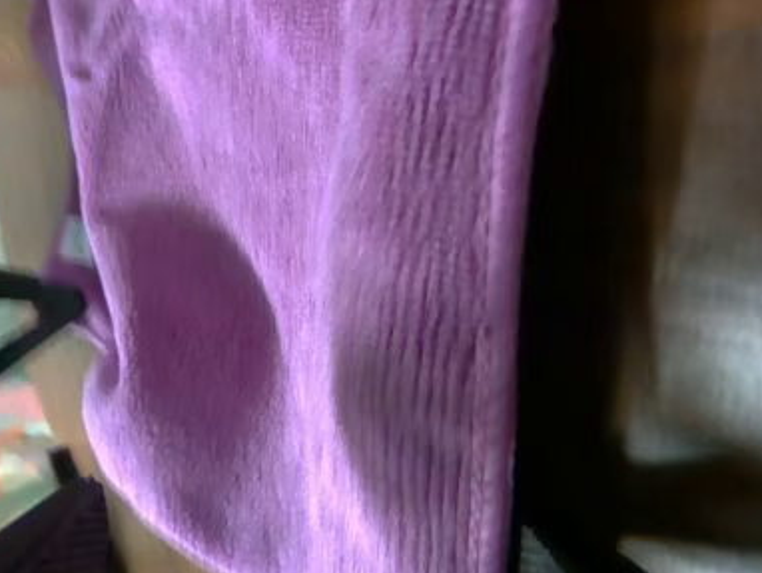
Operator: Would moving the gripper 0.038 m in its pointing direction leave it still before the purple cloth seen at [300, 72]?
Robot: Yes.
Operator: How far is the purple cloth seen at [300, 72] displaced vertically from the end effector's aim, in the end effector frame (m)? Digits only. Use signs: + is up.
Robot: 0.058
